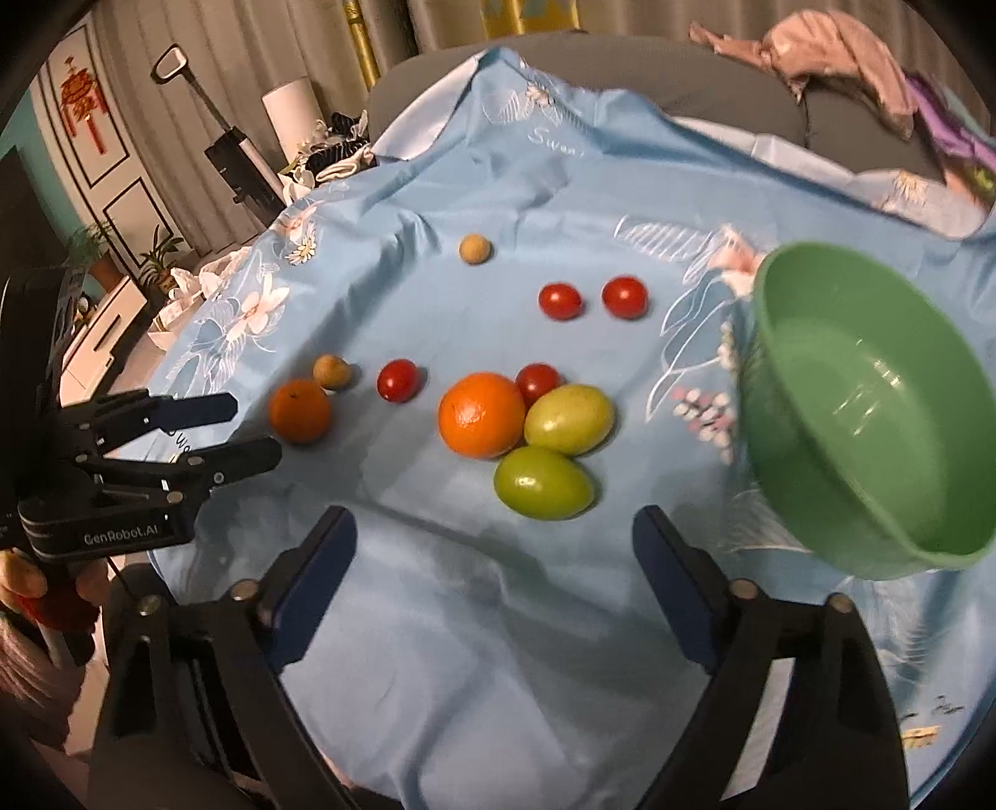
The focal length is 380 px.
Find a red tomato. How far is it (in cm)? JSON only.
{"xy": [624, 296], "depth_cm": 23.8}
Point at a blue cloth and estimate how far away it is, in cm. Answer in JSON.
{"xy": [489, 659], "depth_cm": 13.9}
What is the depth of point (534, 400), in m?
0.204
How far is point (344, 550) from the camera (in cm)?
9.5
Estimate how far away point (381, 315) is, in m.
0.299
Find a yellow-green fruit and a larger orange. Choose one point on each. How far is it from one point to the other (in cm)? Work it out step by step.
Yellow-green fruit: at (568, 420), depth ≈ 18.0 cm
Larger orange: at (482, 414), depth ≈ 18.3 cm
Offset across the image ≈ 4.1 cm
Depth offset = 18.3 - 18.0 = 0.3 cm
Distance = sqrt(offset across the image^2 + depth offset^2) = sqrt(4.1^2 + 0.3^2) = 4.1 cm
